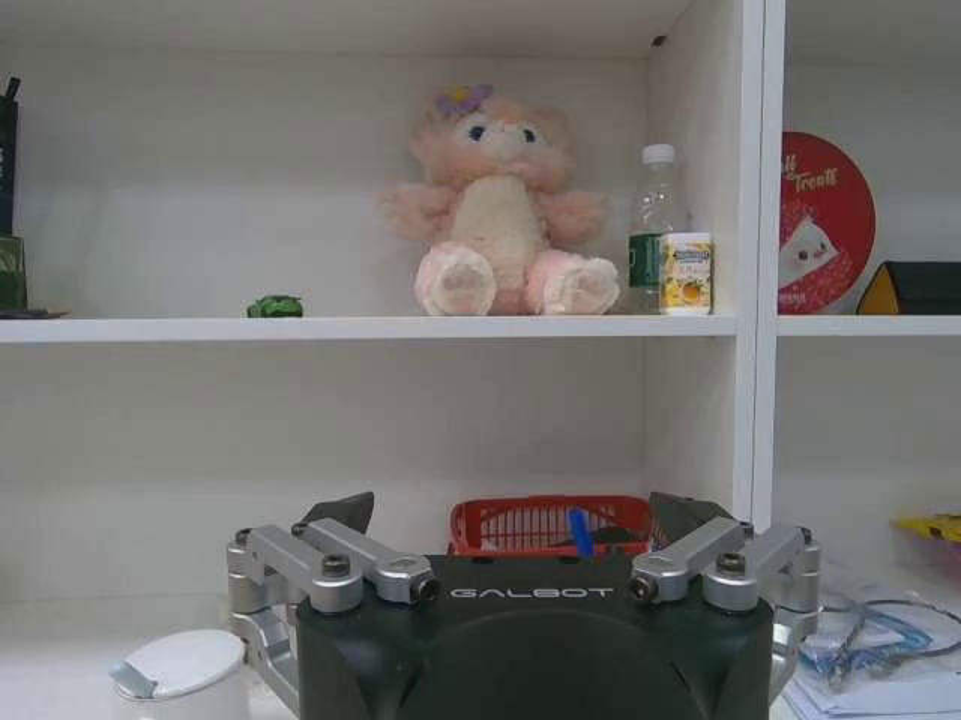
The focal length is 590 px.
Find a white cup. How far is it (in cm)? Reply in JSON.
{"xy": [185, 675], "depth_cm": 41.2}
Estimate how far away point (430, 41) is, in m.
0.68
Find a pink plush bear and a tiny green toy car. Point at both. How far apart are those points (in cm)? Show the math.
Pink plush bear: at (496, 216), depth ~ 62.2 cm
Tiny green toy car: at (272, 306), depth ~ 58.4 cm
Offset across the image ~ 24.3 cm
Depth offset = 62.2 - 58.4 = 3.8 cm
Distance = sqrt(offset across the image**2 + depth offset**2) = sqrt(24.3**2 + 3.8**2) = 24.6 cm
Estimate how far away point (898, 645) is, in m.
0.57
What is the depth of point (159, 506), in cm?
74.2
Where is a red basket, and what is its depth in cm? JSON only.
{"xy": [505, 525], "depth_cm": 76.0}
